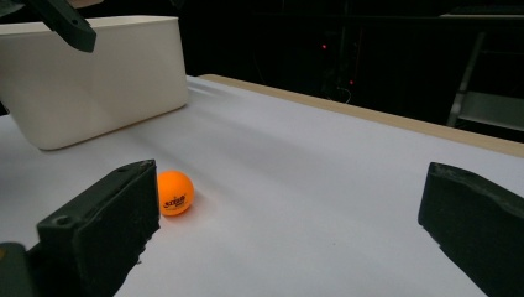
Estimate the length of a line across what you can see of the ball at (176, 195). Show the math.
True size ≈ 3.8 cm
Edge pixels: (174, 171), (178, 214)
Apparent size = sqrt((178 - 174)^2 + (214 - 171)^2) = 43 px
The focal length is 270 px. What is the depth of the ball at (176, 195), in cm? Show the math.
Depth = focal length * true size / apparent size = 270 * 3.8 / 43 = 23.9 cm
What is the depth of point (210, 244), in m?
0.218
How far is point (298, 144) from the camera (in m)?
0.356
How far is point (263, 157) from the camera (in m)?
0.331
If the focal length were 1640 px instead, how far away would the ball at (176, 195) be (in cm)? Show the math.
Depth = focal length * true size / apparent size = 1640 * 3.8 / 43 = 144.9 cm
